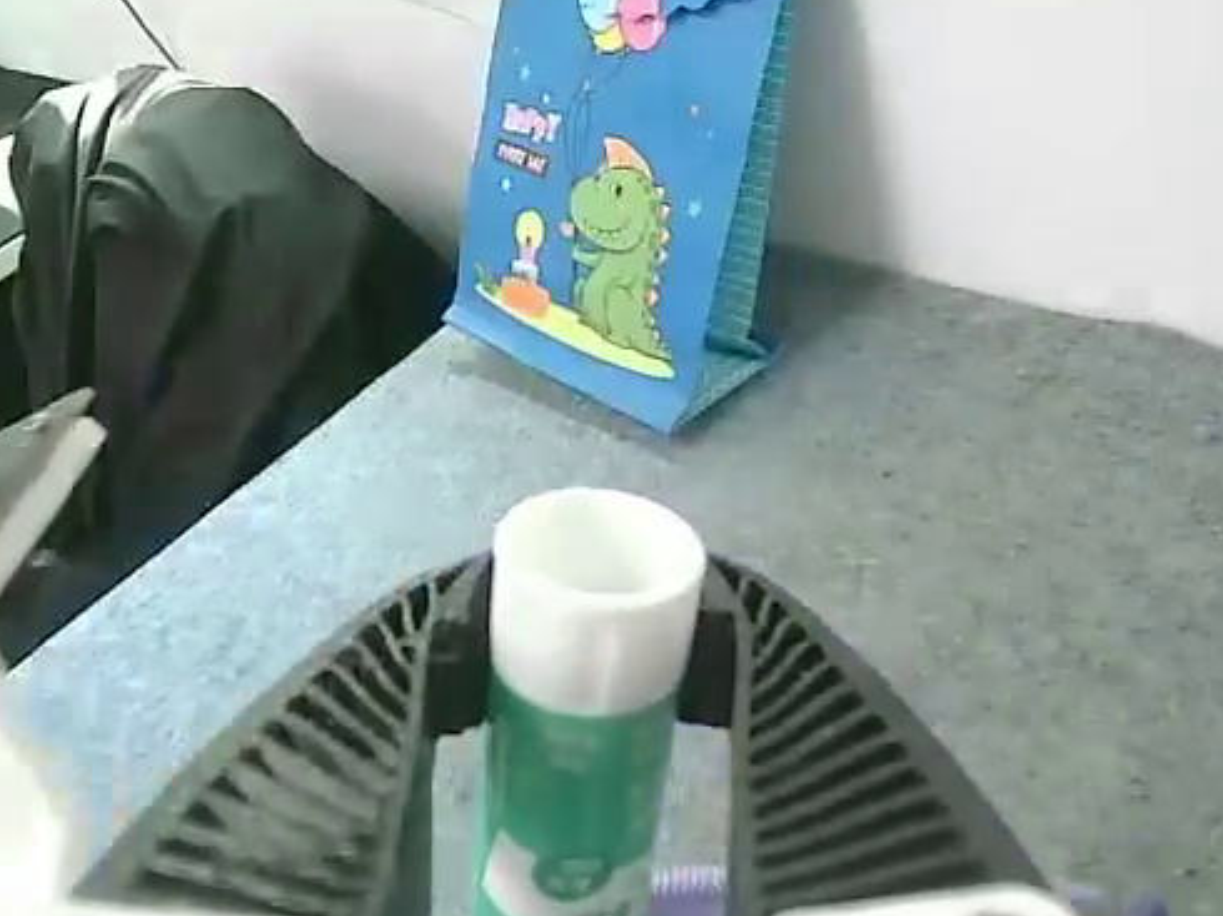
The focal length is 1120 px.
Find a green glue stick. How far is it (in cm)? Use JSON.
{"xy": [577, 742], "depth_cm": 11.4}
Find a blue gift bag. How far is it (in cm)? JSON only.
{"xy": [647, 118], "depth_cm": 54.5}
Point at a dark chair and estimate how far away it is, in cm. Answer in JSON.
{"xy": [155, 265], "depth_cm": 75.9}
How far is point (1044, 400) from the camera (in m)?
0.487
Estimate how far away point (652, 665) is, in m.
0.112
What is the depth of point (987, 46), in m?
0.477
